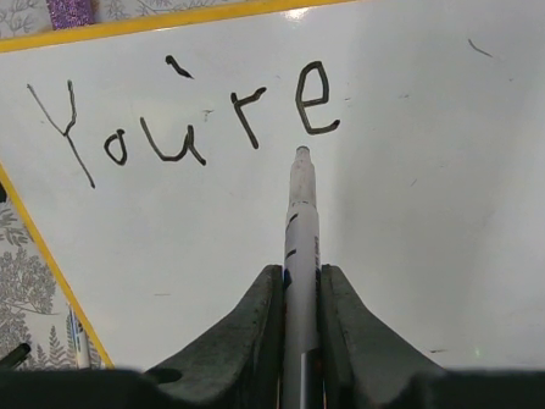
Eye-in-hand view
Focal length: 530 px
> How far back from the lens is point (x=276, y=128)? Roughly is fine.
26 centimeters
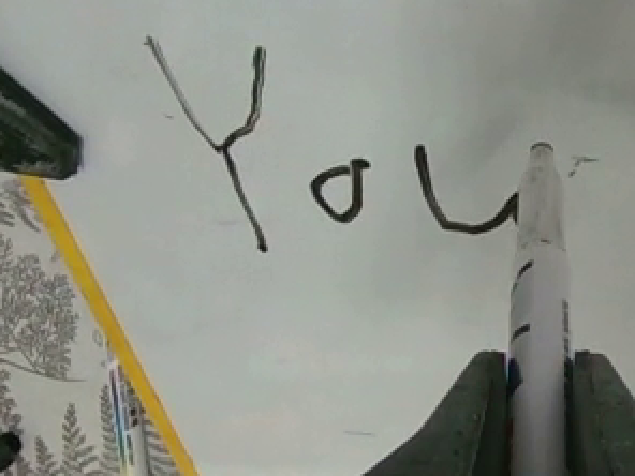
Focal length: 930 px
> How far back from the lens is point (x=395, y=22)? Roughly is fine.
19 centimeters
